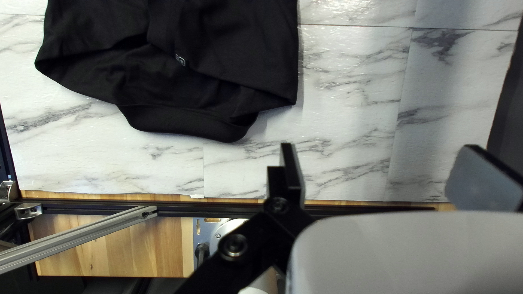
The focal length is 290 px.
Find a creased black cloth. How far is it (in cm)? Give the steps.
Position in the image: (189, 60)
Endpoints: (40, 71), (297, 71)
Apparent span = 297 - 40 = 257 px
Actual span ≈ 35.9 cm
Distance = focal length · actual span / apparent span = 290 · 35.9 / 257 = 40.5 cm
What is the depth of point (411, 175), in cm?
48.1
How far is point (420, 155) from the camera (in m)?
0.472
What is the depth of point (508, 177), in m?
0.114
